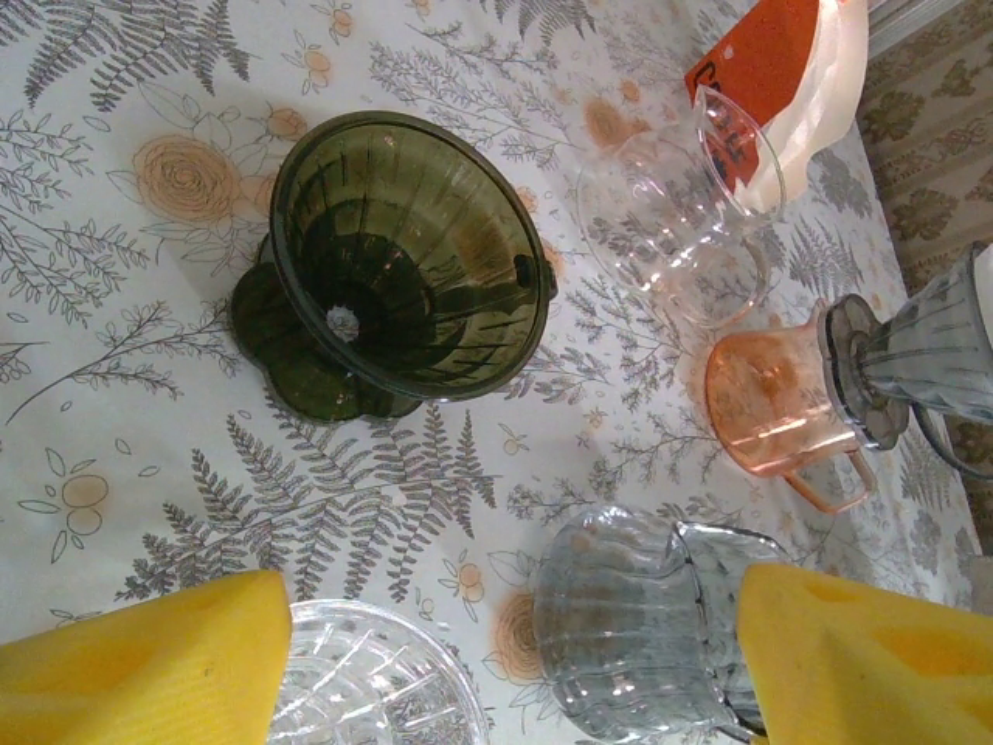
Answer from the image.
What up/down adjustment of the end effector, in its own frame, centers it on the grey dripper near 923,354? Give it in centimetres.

Shift 5.5 cm down.

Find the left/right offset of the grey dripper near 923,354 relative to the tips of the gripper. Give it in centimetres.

Maybe 21.7 cm right.

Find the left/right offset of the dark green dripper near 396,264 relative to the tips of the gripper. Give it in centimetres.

Maybe 4.9 cm left.

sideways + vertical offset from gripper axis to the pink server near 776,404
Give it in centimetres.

Go 17.4 cm right and 11.5 cm down.

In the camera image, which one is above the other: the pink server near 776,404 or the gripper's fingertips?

In the camera image, the pink server near 776,404 is above the gripper's fingertips.

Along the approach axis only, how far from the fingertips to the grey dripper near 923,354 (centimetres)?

About 21.6 cm.

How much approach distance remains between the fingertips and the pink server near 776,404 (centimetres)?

27.1 cm more.

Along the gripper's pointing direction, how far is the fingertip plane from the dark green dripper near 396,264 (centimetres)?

Around 19.0 cm to go.

